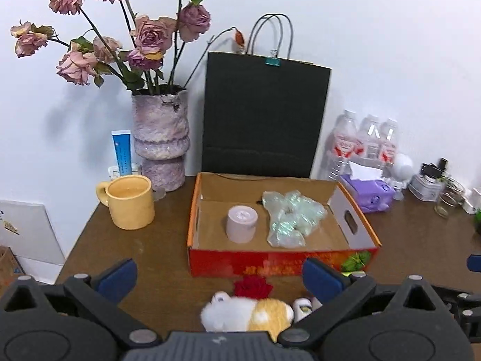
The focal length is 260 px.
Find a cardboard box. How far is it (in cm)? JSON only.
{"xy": [343, 241], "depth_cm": 50.2}
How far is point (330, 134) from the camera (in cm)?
65.6
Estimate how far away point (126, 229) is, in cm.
50.5
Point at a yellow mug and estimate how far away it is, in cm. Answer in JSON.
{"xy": [138, 209], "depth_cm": 48.8}
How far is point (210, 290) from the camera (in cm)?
39.6
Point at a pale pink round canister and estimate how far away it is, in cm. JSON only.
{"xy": [241, 219], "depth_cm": 47.3}
